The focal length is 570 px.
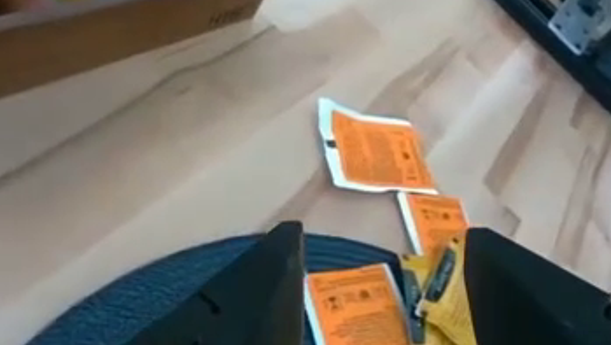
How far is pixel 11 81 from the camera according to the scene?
27.0cm

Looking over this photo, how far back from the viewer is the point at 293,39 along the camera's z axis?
40.9cm

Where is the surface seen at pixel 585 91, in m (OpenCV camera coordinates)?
(0.314, -0.090, 0.613)

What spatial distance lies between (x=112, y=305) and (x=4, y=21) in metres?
0.128

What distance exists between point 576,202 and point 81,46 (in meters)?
0.409

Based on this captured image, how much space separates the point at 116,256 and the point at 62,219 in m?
0.029

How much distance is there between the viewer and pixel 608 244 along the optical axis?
470 mm

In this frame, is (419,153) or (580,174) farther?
(580,174)

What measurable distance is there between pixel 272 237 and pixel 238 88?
0.265m

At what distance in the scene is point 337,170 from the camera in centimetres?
35.5

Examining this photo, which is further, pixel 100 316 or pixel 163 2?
pixel 163 2

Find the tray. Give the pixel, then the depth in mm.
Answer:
[39,14], 254 mm

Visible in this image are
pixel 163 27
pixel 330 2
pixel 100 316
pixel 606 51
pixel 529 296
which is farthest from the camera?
pixel 606 51

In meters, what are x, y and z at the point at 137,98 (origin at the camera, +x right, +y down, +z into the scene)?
(-0.091, -0.040, 0.314)

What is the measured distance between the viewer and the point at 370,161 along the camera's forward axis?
37.3 cm

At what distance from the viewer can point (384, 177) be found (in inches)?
14.58

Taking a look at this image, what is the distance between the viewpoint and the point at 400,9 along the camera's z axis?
1.674ft

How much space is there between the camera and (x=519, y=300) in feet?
0.265
